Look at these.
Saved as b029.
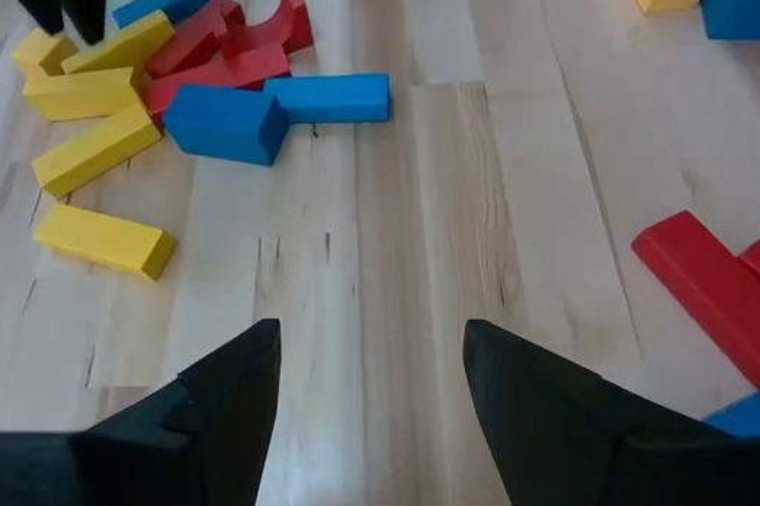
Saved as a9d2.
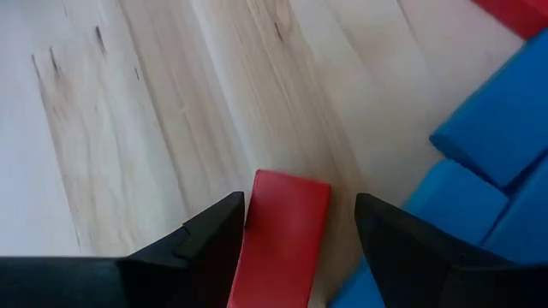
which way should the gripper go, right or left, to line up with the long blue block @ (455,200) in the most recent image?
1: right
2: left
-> 1: right
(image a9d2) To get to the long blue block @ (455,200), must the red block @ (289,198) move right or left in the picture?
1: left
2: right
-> 2: right
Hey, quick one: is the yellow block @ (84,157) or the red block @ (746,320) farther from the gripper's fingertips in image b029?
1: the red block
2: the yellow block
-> 2: the yellow block
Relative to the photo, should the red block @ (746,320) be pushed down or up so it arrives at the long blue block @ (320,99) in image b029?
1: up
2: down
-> 1: up
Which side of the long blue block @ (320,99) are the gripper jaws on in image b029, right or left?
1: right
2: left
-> 1: right
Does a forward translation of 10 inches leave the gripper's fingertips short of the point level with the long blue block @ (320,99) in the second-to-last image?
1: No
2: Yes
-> 1: No
